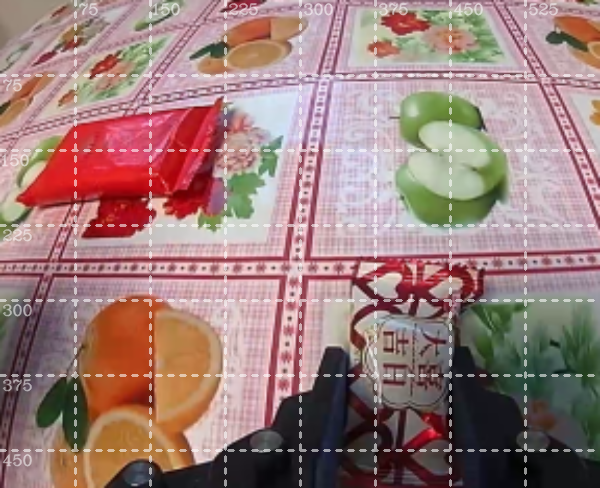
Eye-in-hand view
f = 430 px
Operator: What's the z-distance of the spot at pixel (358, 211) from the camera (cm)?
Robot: 16.0
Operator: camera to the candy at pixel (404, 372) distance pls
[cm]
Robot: 10.5
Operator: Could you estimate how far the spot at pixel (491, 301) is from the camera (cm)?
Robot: 12.6
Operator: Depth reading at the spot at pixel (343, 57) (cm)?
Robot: 23.1
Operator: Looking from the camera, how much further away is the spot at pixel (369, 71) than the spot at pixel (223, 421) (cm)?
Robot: 9.5
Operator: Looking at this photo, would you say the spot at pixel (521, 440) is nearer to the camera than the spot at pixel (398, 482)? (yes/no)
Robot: yes
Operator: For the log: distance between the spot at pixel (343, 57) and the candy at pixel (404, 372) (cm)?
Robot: 19.0
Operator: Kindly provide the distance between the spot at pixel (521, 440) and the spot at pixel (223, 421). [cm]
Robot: 8.7
